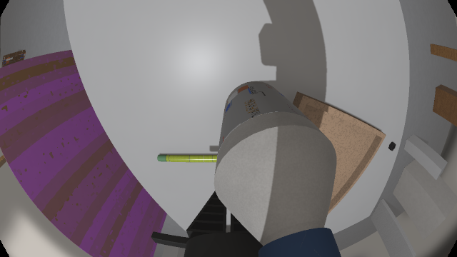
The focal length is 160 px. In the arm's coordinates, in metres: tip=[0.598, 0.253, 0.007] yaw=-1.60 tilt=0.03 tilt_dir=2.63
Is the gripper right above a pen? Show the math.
Pen: pixel (187, 158)
Where the gripper would land: (230, 147)
Error right in the image ≈ -0.056 m
Error up in the image ≈ -0.013 m
Image right, in the arm's axes = (cos(yaw), sin(yaw)) = (cos(-1.60), sin(-1.60)) = (-0.029, -1.000)
Image up, in the arm's axes = (-sin(yaw), cos(yaw)) = (1.000, -0.029)
Move = error right × image right + error up × image up = -0.056 × (-0.029, -1.000) + (-0.013) × (1.000, -0.029) = (-0.011, 0.056) m
Target = tip + move = (0.598, 0.253) + (-0.011, 0.056) = (0.587, 0.309) m
Length of the move = √((-0.011)² + 0.056²) = 0.057 m
Lined up (within 0.02 m)? 0.057 ≥ 0.02, so no
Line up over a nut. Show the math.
Nut: pixel (392, 145)
Where the gripper would land: (230, 147)
Error right in the image ≈ 0.317 m
Error up in the image ≈ -0.001 m
Image right, in the arm's axes = (cos(yaw), sin(yaw)) = (cos(-1.60), sin(-1.60)) = (-0.029, -1.000)
Image up, in the arm's axes = (-sin(yaw), cos(yaw)) = (1.000, -0.029)
Move = error right × image right + error up × image up = 0.317 × (-0.029, -1.000) + (-0.001) × (1.000, -0.029) = (-0.010, -0.317) m
Target = tip + move = (0.598, 0.253) + (-0.010, -0.317) = (0.588, -0.064) m
Length of the move = √((-0.010)² + (-0.317)²) = 0.317 m
Already lined up (within 0.02 m)? 0.317 ≥ 0.02, so no
